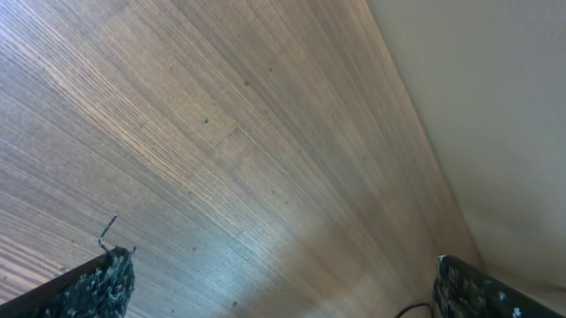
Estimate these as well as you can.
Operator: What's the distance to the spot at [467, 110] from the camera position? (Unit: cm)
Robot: 52.0 centimeters
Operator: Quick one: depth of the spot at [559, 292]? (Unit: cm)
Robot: 77.7 centimeters
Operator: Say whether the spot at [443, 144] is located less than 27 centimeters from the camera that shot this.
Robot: no
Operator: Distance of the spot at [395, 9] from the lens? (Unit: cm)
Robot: 45.8 centimeters
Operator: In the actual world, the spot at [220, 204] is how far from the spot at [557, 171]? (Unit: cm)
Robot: 53.3 centimeters
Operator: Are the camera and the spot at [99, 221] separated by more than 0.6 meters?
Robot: no
